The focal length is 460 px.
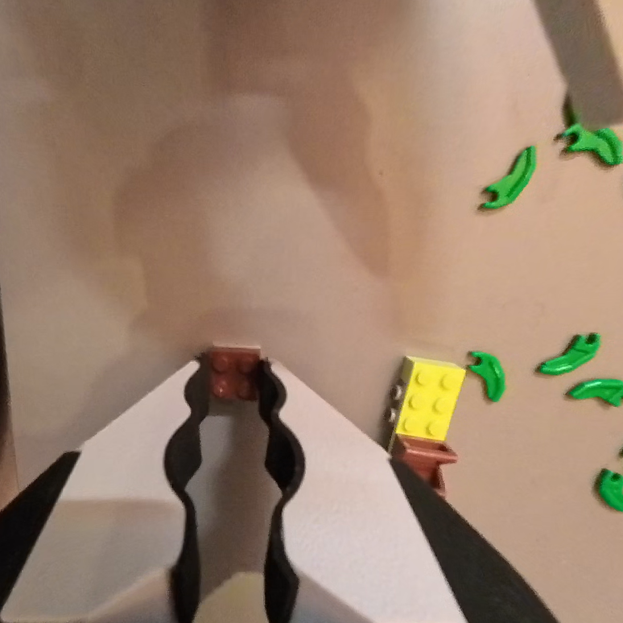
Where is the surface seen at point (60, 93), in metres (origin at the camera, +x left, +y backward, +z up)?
(0.077, -0.143, 0.064)

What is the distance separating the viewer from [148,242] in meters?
0.150

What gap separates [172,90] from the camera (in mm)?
147

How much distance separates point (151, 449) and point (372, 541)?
0.046 metres

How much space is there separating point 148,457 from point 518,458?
13.7 cm

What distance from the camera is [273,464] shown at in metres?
0.105

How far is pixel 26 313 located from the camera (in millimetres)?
148

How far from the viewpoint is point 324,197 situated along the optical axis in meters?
0.154

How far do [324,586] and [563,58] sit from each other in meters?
0.071

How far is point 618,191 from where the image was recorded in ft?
0.532

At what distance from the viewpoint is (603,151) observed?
0.518ft

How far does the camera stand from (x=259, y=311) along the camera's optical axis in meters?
0.156

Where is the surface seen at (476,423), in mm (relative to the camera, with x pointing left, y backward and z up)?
(-55, -167, -41)

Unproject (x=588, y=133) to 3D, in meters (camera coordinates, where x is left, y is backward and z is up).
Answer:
(-0.074, -0.157, 0.046)

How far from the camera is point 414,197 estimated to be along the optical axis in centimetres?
15.7

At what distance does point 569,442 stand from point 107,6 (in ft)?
0.655
